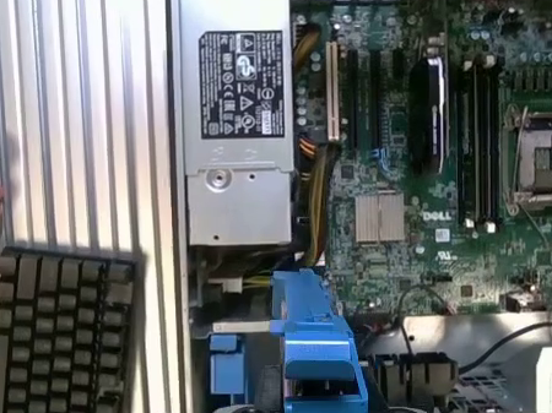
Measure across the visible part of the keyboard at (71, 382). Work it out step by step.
Physical size: about 10.9 cm
Edges: (3, 377), (123, 387)
Size in the image = sqrt((123 - 3)^2 + (387 - 377)^2) = 120 px
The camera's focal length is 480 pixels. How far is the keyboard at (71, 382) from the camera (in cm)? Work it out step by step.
Distance from the camera = focal length * physical size / size in the image = 480 * 10.9 / 120 = 43.6 cm
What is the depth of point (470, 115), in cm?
43.4
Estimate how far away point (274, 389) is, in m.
0.133
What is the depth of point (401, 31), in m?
0.440
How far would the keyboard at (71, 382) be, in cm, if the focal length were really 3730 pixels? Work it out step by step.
Distance from the camera = focal length * physical size / size in the image = 3730 * 10.9 / 120 = 338.8 cm
